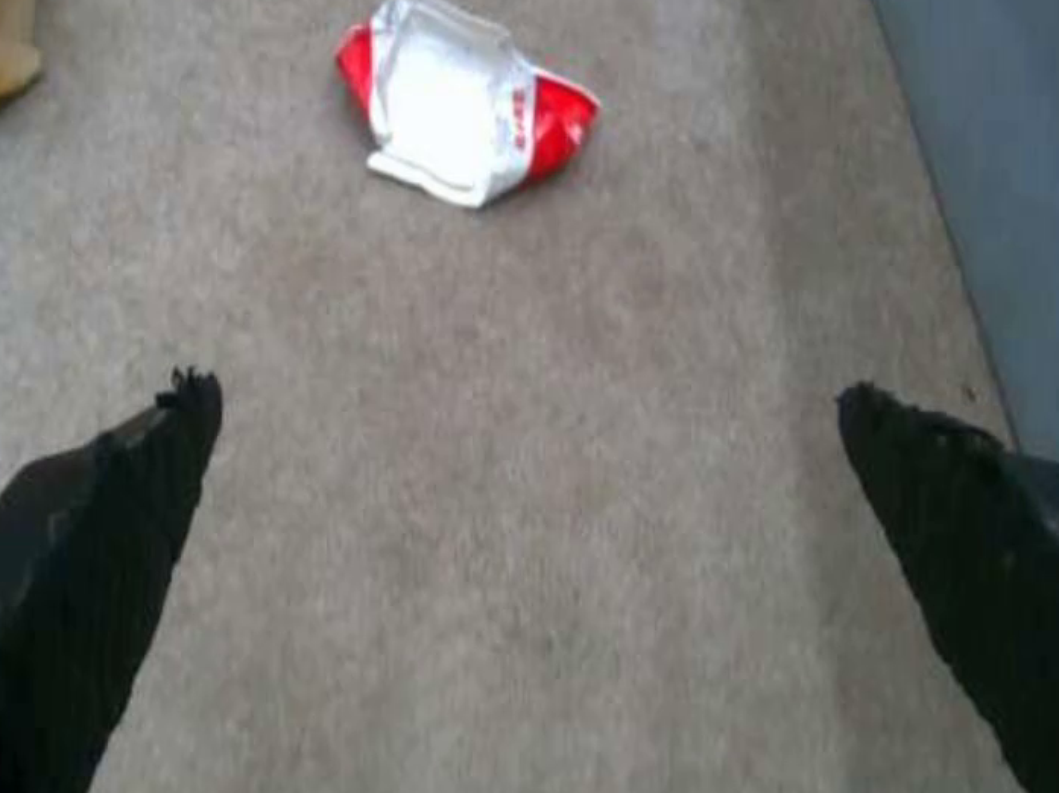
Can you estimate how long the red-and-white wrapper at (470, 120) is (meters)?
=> 0.141
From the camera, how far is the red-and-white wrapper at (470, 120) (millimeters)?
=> 417
